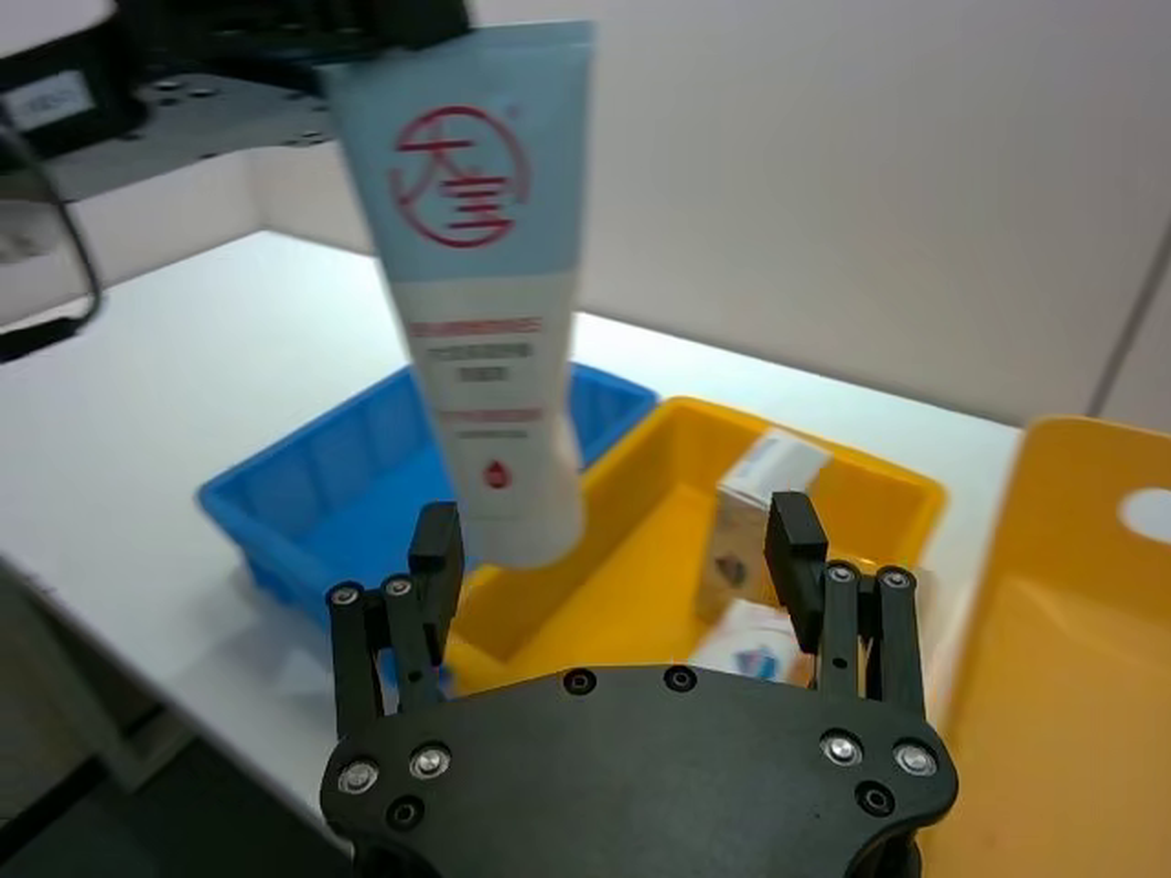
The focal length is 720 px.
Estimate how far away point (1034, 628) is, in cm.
40.6
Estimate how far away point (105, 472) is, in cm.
54.2
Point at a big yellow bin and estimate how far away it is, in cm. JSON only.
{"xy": [1058, 717], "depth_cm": 36.1}
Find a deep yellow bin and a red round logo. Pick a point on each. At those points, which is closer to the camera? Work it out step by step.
Deep yellow bin: at (612, 604), depth ~ 42.4 cm
Red round logo: at (461, 165), depth ~ 18.0 cm
Depths: 18.0 < 42.4
Closer: red round logo
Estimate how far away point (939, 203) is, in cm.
50.8
